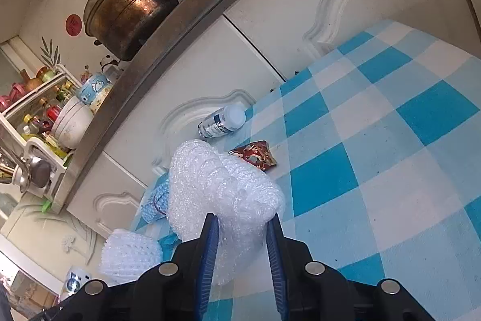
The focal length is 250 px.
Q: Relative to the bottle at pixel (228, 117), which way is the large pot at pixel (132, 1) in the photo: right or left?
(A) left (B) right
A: (A) left
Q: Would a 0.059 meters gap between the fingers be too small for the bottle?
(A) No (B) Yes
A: (A) No
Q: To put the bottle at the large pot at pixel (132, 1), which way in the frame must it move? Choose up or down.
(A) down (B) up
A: (B) up
